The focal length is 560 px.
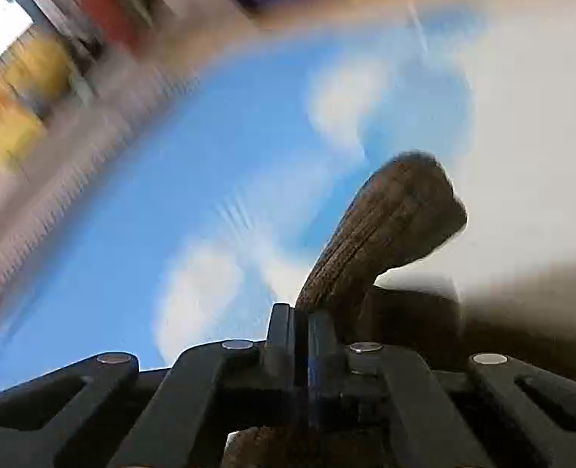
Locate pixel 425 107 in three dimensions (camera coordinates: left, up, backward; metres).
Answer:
(-0.133, 0.121, -0.526)

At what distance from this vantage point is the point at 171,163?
3.147 feet

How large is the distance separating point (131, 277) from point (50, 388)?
711 mm

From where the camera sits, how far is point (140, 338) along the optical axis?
25.02 inches

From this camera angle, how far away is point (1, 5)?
194.5cm

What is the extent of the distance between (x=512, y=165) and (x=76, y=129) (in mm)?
1248

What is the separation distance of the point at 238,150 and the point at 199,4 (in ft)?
2.842

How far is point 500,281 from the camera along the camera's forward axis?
13.36 inches

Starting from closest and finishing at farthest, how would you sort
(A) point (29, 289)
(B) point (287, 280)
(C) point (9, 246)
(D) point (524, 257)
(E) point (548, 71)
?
(D) point (524, 257), (E) point (548, 71), (B) point (287, 280), (A) point (29, 289), (C) point (9, 246)

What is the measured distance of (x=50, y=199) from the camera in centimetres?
137.2

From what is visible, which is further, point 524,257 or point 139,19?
point 139,19

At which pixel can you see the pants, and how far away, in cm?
(385,223), 14.2 cm

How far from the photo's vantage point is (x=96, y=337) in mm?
718

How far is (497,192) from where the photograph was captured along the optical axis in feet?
1.275

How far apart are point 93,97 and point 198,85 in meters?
0.412

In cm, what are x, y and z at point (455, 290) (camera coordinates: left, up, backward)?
(-11.2, -3.9, -36.6)

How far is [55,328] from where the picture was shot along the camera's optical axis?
84.7 centimetres

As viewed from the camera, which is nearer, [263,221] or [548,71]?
[548,71]
